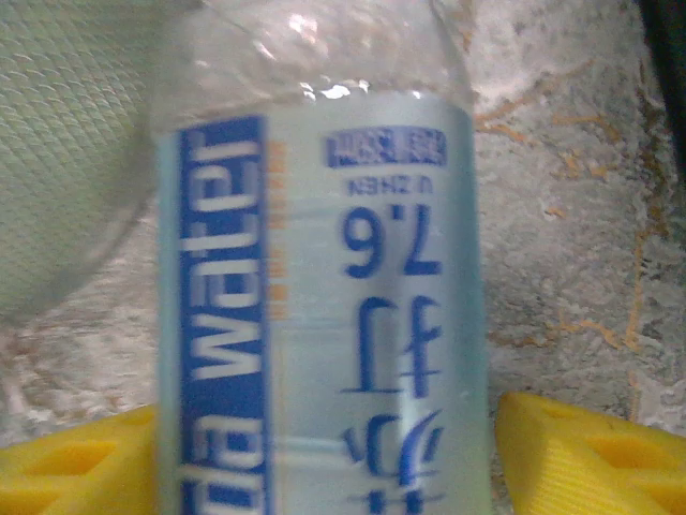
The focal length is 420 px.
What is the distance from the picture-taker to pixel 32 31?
0.082 metres

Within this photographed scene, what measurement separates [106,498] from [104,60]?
9.2 centimetres

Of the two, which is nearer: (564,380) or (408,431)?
(408,431)

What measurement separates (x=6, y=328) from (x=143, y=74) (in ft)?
0.376

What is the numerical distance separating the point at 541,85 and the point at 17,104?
11.7cm

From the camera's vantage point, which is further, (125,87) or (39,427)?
(39,427)

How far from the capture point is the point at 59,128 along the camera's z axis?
9.4cm

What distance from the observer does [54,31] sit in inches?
3.37

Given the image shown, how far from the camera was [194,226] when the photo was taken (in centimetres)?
6.4

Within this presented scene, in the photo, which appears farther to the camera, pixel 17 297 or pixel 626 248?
pixel 17 297

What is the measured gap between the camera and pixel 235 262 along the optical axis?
0.061m

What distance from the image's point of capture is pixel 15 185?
0.303ft

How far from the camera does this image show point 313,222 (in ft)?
0.191

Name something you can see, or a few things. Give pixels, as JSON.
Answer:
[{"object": "clear bottle", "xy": [322, 268]}]

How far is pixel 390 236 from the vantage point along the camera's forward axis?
0.056 metres

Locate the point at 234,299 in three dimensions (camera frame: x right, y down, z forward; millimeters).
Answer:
(-16, 6, 61)

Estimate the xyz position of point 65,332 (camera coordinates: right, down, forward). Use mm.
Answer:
(-99, 26, 147)

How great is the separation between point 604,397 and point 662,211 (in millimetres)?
44
